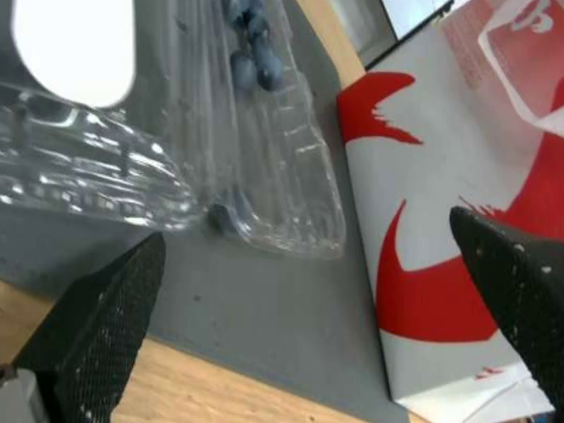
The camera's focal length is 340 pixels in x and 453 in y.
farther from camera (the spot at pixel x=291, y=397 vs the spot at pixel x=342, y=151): the spot at pixel x=342, y=151
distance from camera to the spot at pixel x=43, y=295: 4 in
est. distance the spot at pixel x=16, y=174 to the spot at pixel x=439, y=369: 11 in
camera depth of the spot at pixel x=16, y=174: 4 in
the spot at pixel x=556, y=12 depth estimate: 12 in
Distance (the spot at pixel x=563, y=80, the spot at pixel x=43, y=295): 14 in
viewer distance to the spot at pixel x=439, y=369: 11 in
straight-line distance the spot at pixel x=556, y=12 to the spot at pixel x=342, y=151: 8 in
